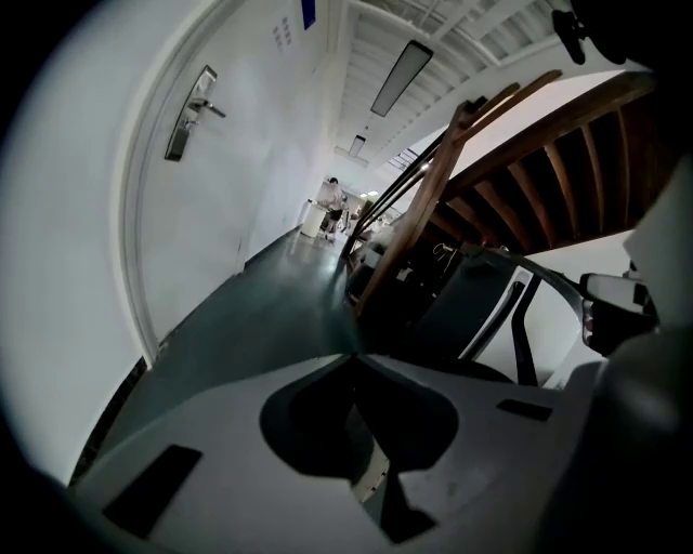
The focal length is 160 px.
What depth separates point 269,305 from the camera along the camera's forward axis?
1168mm

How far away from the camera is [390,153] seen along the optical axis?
2794mm

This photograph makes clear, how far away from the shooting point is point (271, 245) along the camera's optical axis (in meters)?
2.06

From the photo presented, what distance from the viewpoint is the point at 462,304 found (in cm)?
65.8

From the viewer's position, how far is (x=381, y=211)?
2218mm

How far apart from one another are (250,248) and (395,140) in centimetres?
296.5

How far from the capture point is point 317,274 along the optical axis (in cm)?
208.8

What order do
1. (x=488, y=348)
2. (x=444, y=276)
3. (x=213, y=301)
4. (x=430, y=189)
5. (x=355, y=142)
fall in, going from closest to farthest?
(x=488, y=348) → (x=213, y=301) → (x=430, y=189) → (x=444, y=276) → (x=355, y=142)

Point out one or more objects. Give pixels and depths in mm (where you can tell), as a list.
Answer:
- white door [248, 162]: 767 mm
- wooden staircase [519, 162]
- metal handle [187, 115]

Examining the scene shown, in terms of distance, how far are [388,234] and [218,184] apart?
144.6cm

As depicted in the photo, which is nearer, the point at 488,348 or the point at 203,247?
the point at 488,348

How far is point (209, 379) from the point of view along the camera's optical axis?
52.3 centimetres

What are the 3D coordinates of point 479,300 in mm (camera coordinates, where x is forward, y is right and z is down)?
(593, 572, 110)

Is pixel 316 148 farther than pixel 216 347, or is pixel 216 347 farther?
pixel 316 148

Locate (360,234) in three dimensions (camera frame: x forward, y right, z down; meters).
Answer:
(2.930, 0.230, -0.752)

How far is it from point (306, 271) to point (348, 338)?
108.8cm

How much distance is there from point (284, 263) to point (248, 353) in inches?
51.61

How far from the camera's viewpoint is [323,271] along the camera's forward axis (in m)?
2.25
